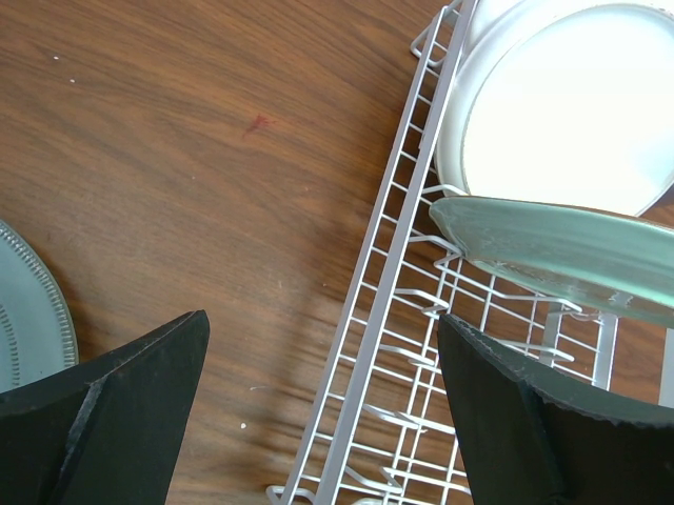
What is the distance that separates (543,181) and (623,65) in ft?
0.261

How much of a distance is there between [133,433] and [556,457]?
9.0 cm

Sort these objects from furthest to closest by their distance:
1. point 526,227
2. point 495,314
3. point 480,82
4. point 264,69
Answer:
1. point 495,314
2. point 264,69
3. point 480,82
4. point 526,227

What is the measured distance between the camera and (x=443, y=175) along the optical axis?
28.0 centimetres

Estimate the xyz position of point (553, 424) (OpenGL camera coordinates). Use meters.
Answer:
(0.036, -0.029, -0.069)

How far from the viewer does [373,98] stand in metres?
0.361

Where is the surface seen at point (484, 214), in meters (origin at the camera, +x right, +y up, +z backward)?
(0.077, 0.023, -0.222)

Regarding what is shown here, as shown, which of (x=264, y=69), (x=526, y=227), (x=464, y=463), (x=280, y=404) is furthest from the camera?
(x=264, y=69)

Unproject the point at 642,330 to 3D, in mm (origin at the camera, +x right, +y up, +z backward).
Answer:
(347, -87, -471)

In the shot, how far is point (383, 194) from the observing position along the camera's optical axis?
0.988 ft

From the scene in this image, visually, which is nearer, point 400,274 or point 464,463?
point 464,463

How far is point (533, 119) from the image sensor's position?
26.0 cm

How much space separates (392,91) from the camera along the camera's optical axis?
0.371 metres

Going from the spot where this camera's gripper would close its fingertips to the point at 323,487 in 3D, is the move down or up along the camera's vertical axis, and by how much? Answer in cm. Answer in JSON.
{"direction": "down", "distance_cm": 9.2}

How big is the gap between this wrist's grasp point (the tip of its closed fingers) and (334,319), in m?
0.178

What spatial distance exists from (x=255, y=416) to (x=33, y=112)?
0.249m

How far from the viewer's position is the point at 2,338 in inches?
8.43

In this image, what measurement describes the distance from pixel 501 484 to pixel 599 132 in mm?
257

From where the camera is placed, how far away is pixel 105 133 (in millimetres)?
275

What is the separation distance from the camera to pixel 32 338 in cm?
21.5

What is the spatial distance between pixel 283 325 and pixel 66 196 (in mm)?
168

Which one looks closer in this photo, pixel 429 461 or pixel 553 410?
pixel 553 410

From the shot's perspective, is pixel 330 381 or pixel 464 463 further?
pixel 330 381

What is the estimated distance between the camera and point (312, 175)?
0.330 meters

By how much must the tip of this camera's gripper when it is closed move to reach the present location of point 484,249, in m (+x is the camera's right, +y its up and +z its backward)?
(0.095, 0.028, -0.103)

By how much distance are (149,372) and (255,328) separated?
198mm

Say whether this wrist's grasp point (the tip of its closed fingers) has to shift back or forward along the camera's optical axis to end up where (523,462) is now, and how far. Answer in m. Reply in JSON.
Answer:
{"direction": "back", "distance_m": 0.068}
